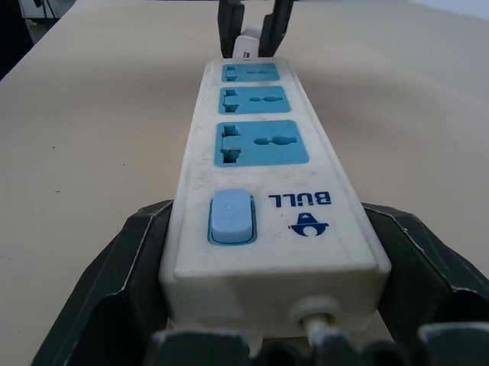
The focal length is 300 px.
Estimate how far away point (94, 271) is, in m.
0.061
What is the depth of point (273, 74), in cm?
16.9
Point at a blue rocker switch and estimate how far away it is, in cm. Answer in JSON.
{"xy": [231, 211], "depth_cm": 7.6}
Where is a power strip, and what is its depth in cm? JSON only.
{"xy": [272, 245], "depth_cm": 7.1}
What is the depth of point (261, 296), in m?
0.070
